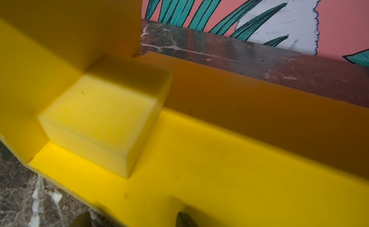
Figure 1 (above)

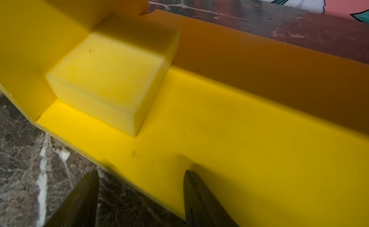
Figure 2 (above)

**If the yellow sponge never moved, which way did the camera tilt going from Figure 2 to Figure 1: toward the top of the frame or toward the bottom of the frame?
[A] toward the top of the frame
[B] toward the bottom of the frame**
A

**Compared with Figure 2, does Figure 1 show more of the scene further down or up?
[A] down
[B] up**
B

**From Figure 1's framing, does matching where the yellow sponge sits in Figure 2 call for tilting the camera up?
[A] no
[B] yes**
A

